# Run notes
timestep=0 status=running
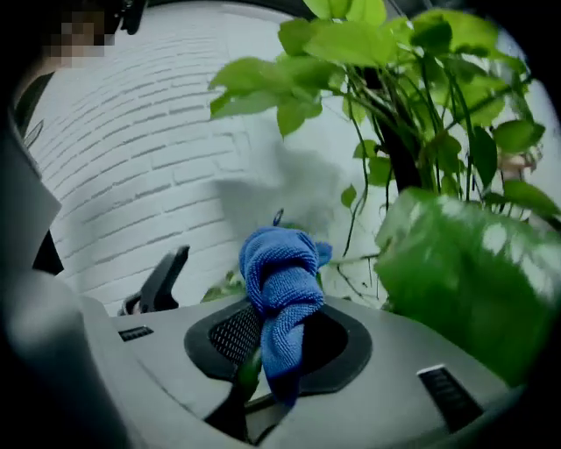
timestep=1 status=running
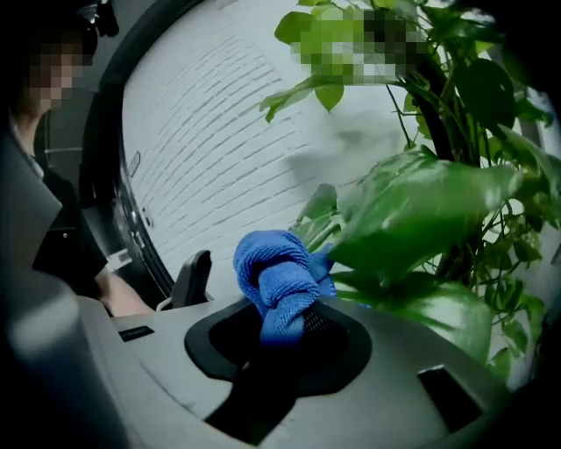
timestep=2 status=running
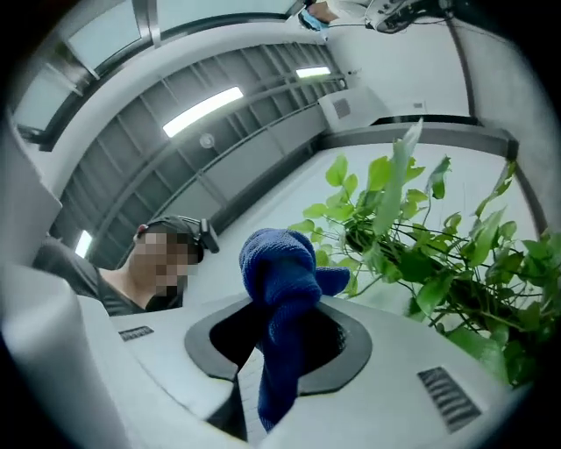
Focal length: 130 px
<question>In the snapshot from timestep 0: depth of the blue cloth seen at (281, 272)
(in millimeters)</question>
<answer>80 millimetres</answer>
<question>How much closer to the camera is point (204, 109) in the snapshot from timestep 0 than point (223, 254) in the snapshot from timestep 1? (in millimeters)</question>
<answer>405 millimetres</answer>
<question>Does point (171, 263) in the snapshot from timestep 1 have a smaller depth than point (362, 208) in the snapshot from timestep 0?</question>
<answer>no</answer>
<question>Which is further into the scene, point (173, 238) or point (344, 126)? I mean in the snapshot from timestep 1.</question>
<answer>point (173, 238)</answer>
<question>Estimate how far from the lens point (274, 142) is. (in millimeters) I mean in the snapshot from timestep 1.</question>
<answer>510 millimetres</answer>
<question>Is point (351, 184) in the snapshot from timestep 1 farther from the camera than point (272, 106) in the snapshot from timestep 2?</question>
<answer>no</answer>
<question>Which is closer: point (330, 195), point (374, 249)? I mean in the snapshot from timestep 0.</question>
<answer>point (330, 195)</answer>
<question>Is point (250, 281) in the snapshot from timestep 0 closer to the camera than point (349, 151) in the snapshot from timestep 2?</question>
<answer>yes</answer>
